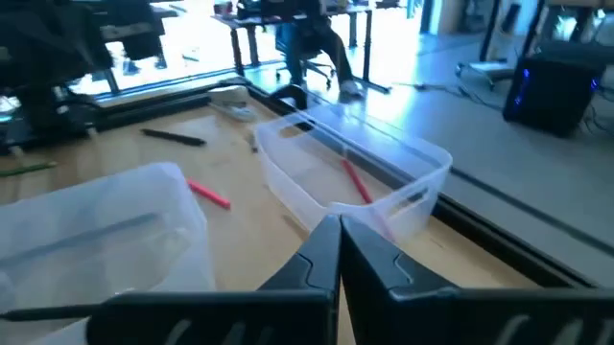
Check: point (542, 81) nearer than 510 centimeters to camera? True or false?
true
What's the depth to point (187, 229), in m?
The camera is 0.342 meters from point (187, 229).
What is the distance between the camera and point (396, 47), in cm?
Maybe 459.3 centimeters.
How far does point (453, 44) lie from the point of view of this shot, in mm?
Maybe 4694 millimeters.
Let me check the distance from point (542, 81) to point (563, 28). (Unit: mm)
Roughly 849 millimeters in a straight line.
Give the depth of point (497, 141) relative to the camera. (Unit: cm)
It's roughly 225.8 centimeters from the lens.
